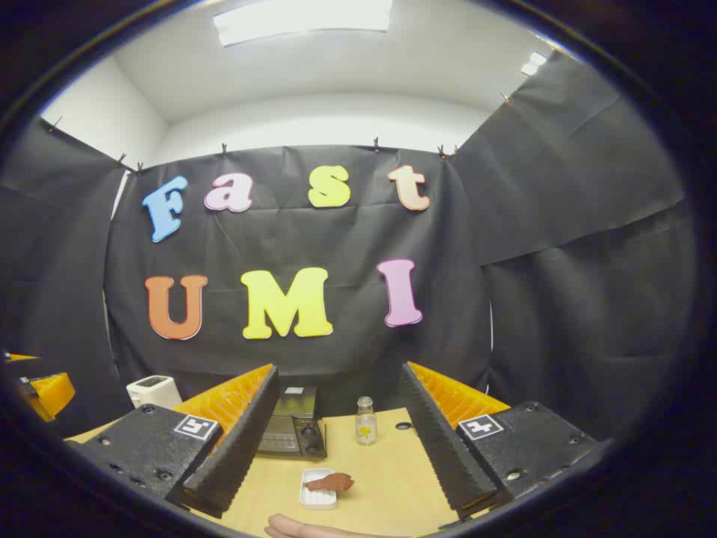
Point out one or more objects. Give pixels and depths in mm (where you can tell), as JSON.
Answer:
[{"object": "bottle", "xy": [366, 430], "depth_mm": 518}, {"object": "small white tray", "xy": [318, 495]}, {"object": "oven", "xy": [293, 430], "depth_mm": 430}]

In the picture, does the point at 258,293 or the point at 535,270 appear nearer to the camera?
the point at 535,270

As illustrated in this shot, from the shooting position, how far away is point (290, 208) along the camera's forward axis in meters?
1.006

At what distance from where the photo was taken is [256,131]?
127.6 cm

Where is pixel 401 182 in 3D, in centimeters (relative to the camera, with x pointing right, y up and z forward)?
(22.0, 48.4, 110.9)

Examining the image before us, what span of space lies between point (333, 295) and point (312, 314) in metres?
0.121

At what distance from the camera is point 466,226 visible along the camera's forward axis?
3.516 ft

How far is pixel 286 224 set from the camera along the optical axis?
0.984m

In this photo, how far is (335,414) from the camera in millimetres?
808

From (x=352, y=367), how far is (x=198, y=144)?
1.879 metres

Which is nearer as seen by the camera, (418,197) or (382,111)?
(418,197)

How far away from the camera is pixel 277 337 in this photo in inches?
34.15

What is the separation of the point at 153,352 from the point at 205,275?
1.560ft

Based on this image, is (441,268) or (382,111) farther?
(382,111)

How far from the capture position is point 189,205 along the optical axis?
0.871 m

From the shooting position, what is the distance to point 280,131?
127.8 centimetres

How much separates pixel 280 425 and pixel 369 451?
0.904 ft

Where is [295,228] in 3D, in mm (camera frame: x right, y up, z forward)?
(-267, 199, 986)
